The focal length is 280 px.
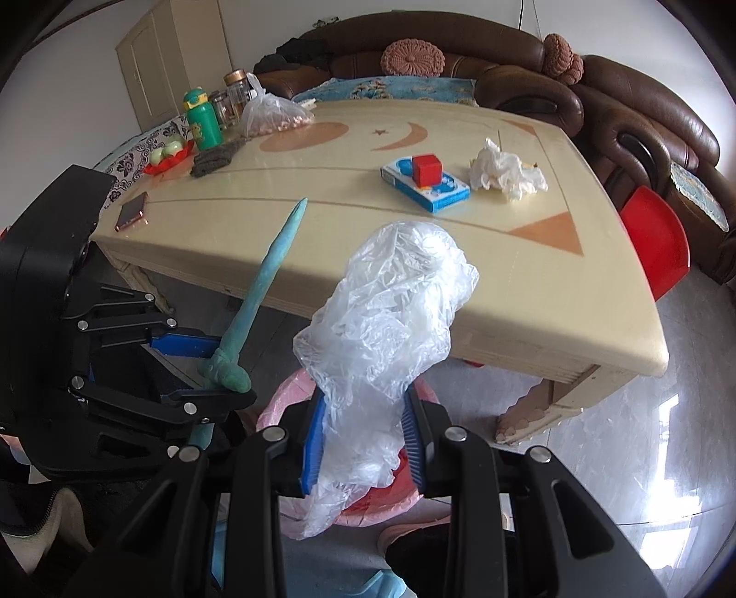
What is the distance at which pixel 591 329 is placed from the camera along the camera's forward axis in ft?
0.657

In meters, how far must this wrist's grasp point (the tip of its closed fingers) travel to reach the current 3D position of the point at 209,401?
0.086

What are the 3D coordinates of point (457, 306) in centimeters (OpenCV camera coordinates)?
(4.7, -0.2, 13.8)

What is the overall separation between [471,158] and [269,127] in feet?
1.687

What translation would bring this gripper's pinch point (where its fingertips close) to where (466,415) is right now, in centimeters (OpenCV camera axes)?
(24.0, 21.1, 47.5)

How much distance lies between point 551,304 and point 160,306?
1097 mm

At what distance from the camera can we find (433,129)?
1.633 ft

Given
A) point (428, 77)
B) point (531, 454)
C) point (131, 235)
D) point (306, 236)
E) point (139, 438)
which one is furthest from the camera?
point (428, 77)

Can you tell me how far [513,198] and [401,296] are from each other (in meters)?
0.296

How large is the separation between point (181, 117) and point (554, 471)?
7.431ft

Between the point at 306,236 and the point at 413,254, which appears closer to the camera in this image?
the point at 413,254

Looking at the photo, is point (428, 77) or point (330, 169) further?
point (428, 77)

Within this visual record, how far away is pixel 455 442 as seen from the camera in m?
0.073

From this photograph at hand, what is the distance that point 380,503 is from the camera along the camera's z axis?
1.046ft

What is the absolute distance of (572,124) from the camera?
2.434 feet

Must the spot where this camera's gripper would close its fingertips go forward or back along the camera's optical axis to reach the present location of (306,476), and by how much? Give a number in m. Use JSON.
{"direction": "back", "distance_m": 0.062}

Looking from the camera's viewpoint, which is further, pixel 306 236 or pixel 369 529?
pixel 369 529

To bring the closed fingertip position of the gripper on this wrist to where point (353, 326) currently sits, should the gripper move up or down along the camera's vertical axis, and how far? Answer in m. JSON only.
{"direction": "up", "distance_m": 0.030}

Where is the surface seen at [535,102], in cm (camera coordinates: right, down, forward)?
(70.3, -85.6, 76.0)

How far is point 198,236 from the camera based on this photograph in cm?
34.5

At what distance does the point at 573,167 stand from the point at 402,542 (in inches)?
29.71

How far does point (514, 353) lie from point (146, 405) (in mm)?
301

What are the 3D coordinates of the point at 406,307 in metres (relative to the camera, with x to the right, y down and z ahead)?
(0.018, -0.001, 0.119)

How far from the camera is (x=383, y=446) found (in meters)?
0.106

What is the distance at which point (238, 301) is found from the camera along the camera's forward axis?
880 mm

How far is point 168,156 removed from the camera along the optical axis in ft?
1.940

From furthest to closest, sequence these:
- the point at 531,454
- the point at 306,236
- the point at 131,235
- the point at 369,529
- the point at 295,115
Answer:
1. the point at 295,115
2. the point at 369,529
3. the point at 131,235
4. the point at 306,236
5. the point at 531,454
